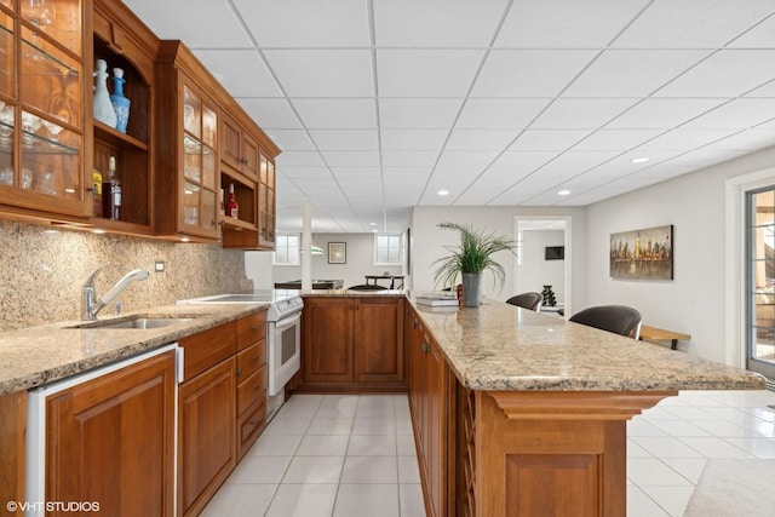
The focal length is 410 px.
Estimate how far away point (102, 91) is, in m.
1.851
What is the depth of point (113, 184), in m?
1.965
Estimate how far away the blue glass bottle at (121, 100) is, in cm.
197.9
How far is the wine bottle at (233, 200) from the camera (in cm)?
317.8
